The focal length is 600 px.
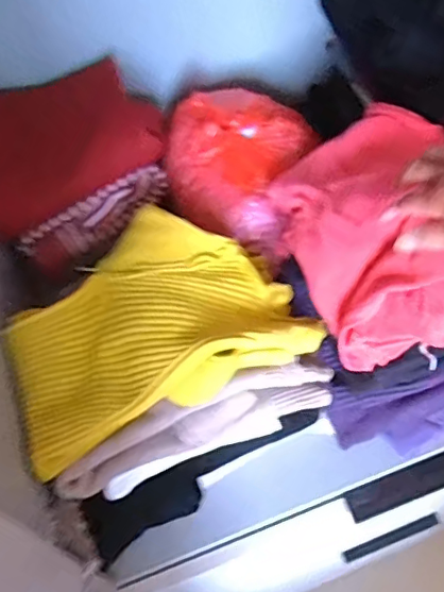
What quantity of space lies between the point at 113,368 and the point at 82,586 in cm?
18.9

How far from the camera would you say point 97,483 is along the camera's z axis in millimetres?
616

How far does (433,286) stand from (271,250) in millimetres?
267

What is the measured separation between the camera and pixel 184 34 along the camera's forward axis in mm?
921

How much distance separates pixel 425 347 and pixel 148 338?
0.863 ft

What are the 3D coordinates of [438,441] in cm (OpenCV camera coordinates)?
(25.6, 17.1, 70.9)

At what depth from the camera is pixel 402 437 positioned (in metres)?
0.70

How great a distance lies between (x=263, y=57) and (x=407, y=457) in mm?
633

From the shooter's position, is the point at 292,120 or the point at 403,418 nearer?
the point at 403,418

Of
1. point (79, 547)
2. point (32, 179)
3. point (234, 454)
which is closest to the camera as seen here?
point (79, 547)

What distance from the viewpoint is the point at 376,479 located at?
708 millimetres

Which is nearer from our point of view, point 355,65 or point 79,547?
point 79,547

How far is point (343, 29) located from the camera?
87.0cm

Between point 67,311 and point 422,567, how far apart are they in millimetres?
1059

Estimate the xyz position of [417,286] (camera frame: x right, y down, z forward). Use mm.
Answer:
(178, -9, 537)

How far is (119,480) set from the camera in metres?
0.62

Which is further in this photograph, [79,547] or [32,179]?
[32,179]

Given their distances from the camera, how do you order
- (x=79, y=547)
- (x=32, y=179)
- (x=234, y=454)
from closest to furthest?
(x=79, y=547)
(x=234, y=454)
(x=32, y=179)

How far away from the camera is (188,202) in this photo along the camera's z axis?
0.77 m

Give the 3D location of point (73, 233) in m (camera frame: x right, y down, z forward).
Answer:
(-0.178, -0.077, 0.741)

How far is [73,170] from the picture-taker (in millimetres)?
763

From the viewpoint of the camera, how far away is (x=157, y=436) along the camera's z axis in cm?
60.5

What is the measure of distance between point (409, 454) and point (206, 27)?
2.231ft
